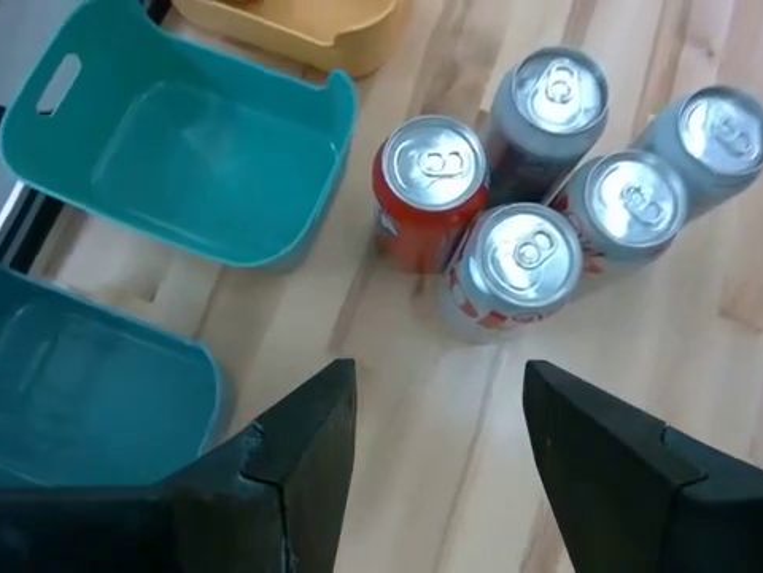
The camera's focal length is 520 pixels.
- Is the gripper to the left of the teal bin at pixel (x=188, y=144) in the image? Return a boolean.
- false
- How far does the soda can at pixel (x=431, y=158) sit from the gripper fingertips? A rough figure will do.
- ~19 cm
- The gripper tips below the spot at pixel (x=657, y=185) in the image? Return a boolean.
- true
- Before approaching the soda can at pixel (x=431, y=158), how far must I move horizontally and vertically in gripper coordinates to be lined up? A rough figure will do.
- right by 1 cm; up by 3 cm
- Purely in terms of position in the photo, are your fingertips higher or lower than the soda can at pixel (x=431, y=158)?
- lower
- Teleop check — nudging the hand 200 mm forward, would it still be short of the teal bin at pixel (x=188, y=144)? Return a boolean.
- true
